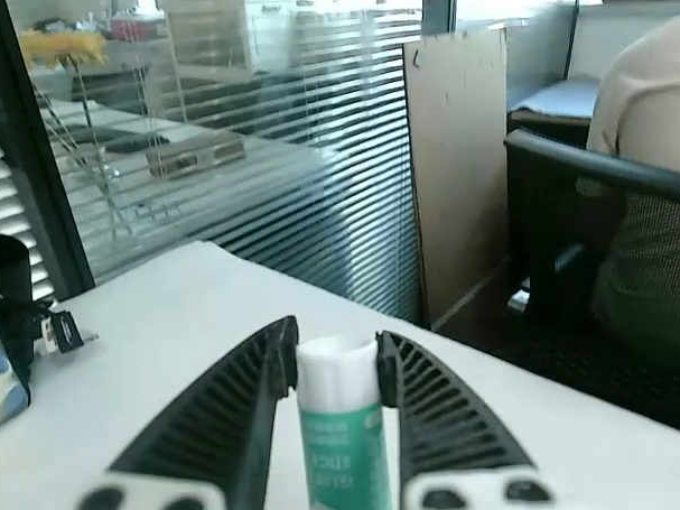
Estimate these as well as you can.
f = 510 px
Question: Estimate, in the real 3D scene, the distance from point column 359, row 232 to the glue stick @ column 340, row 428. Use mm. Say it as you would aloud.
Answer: nine hundred seventy-five millimetres

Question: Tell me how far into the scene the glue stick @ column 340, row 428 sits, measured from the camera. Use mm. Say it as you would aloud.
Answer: one hundred twenty-five millimetres

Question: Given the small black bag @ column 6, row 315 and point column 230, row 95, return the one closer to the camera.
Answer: the small black bag @ column 6, row 315

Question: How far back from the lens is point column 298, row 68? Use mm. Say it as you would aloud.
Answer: eight hundred sixty-three millimetres

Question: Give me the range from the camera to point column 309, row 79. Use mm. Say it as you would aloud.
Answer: eight hundred eighty-nine millimetres

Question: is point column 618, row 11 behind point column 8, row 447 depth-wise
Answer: yes

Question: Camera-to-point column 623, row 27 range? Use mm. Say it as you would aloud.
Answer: one thousand five hundred forty-three millimetres

